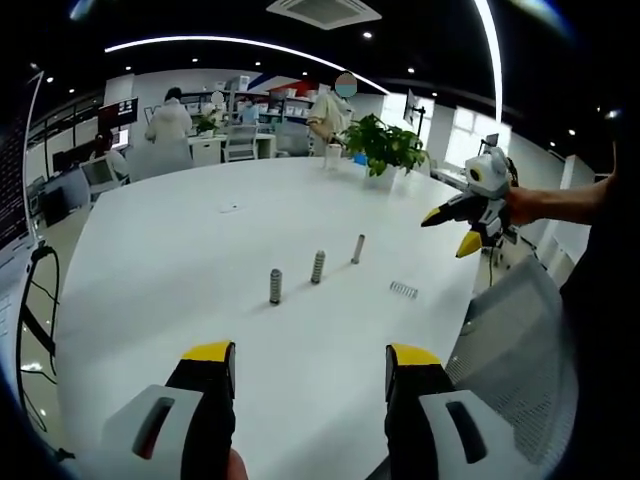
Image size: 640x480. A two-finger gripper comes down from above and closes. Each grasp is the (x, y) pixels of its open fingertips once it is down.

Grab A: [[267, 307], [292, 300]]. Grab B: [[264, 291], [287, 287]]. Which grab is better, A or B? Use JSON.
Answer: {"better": "B", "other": "misses"}

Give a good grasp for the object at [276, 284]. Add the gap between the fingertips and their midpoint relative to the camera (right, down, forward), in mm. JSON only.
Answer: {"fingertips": [[264, 291], [287, 285]], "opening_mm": 34, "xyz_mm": [-52, 53, 280]}

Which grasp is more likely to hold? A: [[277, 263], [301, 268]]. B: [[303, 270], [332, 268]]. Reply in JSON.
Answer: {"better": "B", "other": "misses"}

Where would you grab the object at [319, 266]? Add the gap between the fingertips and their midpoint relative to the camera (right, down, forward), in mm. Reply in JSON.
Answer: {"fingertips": [[310, 262], [325, 276]], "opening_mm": 40, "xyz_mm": [5, 31, 327]}

